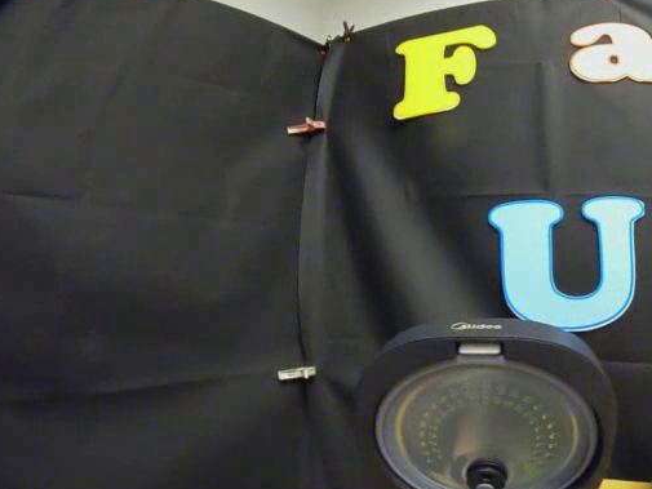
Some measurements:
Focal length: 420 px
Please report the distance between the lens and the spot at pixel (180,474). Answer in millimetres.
741 mm or so.
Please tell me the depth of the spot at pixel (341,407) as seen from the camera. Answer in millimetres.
Its depth is about 1022 mm.
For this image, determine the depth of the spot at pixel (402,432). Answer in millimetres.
It's 350 mm away.
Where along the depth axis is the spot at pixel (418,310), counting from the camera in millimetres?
Close to 905 mm.
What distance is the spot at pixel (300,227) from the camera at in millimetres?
Roughly 1125 mm from the viewpoint.
